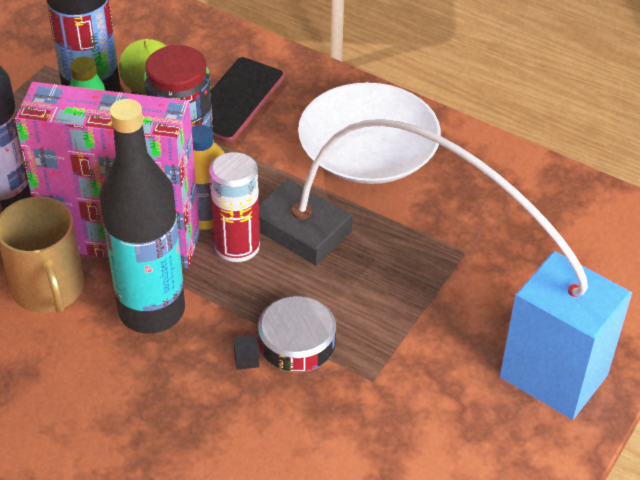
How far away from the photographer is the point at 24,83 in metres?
1.75

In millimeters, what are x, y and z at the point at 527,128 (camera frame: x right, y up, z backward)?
(470, 253, -3002)

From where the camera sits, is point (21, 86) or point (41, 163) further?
point (21, 86)

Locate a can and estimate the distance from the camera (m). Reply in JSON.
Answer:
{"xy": [297, 334], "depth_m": 1.429}

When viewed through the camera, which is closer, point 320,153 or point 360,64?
point 320,153

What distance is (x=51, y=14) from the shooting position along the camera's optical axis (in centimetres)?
162.4

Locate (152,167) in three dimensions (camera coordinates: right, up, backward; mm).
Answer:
(-168, 73, -1327)

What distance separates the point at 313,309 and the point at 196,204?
0.645 feet

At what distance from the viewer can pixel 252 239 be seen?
1521 mm

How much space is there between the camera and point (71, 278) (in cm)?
147.6

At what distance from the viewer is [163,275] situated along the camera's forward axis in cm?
141.0

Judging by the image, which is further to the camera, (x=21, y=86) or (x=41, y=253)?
(x=21, y=86)

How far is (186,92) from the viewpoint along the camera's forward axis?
154.3 centimetres

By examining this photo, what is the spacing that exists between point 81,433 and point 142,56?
0.53 meters

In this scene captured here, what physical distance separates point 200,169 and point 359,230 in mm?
208

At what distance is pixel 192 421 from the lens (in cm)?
139.5

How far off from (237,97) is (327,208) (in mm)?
249

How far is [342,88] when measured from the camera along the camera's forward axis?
1.69 meters
